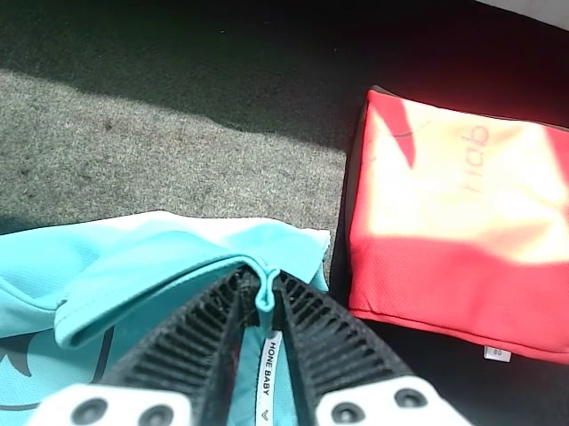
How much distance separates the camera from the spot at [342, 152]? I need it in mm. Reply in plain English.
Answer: The spot at [342, 152] lies at roughly 294 millimeters from the camera.
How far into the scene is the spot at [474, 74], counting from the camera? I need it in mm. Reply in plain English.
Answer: Looking through the camera, the spot at [474, 74] is about 342 millimeters away.
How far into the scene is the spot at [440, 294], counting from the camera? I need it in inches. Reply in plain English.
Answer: The spot at [440, 294] appears at a camera distance of 8.3 inches.
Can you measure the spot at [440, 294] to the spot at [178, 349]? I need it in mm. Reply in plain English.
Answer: The distance separating the spot at [440, 294] and the spot at [178, 349] is roughly 158 millimeters.
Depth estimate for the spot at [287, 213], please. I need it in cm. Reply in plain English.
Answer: The spot at [287, 213] lies at roughly 27.1 centimeters from the camera.
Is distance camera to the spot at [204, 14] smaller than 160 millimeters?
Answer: no
